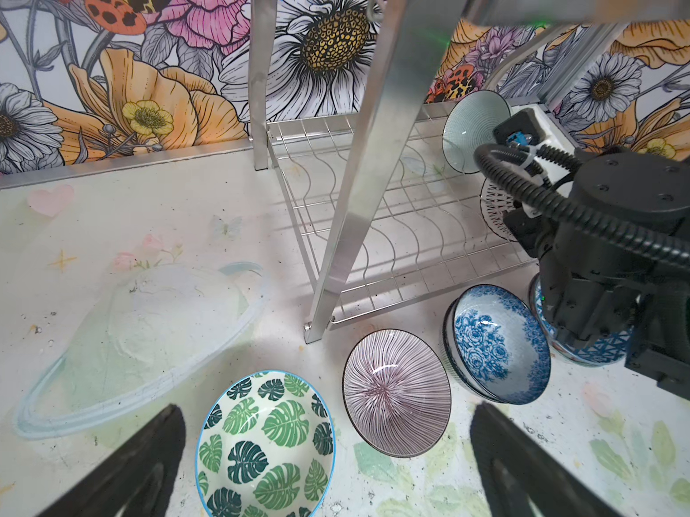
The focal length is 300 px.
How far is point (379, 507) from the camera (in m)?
0.30
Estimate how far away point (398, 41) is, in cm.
8.2
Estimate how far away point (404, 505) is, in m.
0.31
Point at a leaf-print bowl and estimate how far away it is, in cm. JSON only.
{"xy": [266, 453], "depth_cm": 30.1}
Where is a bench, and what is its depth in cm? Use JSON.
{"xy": [54, 274], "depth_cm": 35.6}
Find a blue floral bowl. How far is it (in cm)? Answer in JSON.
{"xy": [500, 343], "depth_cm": 36.3}
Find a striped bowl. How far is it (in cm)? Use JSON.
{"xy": [396, 393], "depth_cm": 34.0}
